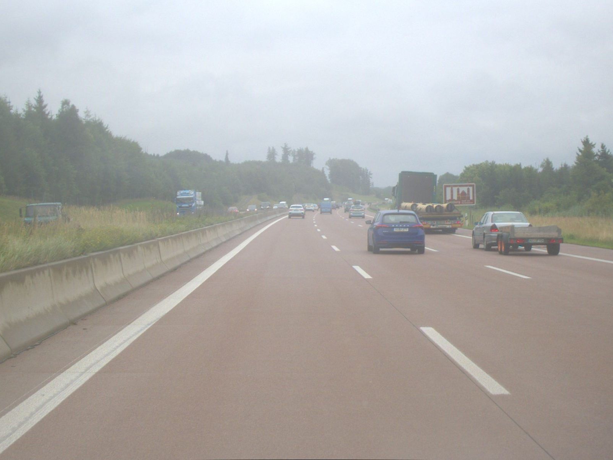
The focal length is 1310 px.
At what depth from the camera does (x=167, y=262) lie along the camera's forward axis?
1170 inches

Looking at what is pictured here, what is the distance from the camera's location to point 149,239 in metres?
26.6

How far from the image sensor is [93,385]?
1143 centimetres

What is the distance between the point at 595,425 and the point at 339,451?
2.18 m

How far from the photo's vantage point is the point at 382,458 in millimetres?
8172

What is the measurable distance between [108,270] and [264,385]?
9854 mm

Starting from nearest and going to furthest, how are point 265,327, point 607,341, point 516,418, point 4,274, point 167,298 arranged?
1. point 516,418
2. point 4,274
3. point 607,341
4. point 265,327
5. point 167,298

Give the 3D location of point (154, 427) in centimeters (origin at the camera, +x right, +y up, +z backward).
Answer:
(-107, -137, -918)

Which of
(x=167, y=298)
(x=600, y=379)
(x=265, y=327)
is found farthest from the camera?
(x=167, y=298)

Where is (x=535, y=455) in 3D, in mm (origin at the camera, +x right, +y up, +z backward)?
(1448, -1417, -8332)

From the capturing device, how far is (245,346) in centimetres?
1471

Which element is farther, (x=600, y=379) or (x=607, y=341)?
(x=607, y=341)

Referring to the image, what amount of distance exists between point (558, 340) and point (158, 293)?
32.3 feet

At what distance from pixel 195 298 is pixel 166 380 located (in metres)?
10.7

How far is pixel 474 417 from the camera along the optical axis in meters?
9.71

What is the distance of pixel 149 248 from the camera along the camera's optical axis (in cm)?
2656

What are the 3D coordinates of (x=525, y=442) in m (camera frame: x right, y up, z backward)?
(1.47, -1.41, -8.81)

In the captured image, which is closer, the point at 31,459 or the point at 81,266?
the point at 31,459

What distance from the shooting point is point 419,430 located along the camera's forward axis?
9192 mm

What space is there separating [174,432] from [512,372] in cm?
449

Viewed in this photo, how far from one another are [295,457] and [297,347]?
6.43m

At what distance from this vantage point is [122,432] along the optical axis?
29.7ft
